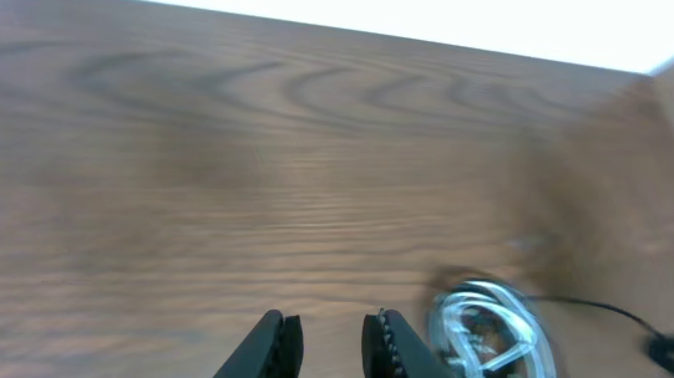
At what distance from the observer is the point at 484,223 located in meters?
0.507

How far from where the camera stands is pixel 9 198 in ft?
1.027

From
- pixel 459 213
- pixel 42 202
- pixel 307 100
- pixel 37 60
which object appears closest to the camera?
pixel 42 202

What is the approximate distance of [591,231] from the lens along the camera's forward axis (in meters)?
0.586

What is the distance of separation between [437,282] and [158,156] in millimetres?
316

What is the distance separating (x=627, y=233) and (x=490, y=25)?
0.381 metres

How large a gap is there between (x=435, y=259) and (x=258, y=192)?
0.692 ft

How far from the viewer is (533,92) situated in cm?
65.2

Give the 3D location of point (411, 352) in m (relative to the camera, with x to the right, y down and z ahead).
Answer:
(0.013, 0.029, 0.072)

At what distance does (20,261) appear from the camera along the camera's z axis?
0.302 m

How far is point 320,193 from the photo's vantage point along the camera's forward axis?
0.428 m

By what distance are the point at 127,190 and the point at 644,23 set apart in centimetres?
80.2

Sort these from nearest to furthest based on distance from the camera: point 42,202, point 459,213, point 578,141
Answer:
point 42,202 → point 459,213 → point 578,141

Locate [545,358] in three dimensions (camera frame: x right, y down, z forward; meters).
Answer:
(0.242, 0.198, 0.467)

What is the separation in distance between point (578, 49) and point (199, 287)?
0.714m

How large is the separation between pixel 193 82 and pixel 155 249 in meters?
0.176

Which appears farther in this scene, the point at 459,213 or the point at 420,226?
the point at 459,213

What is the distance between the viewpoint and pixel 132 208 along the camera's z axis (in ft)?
1.139

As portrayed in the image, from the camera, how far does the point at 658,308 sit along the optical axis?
58.6cm

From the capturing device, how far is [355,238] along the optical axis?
0.426m

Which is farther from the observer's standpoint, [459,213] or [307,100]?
[459,213]

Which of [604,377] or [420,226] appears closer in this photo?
[420,226]

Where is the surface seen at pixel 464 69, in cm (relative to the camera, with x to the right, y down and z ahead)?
(18.8, -17.8, 60.0)
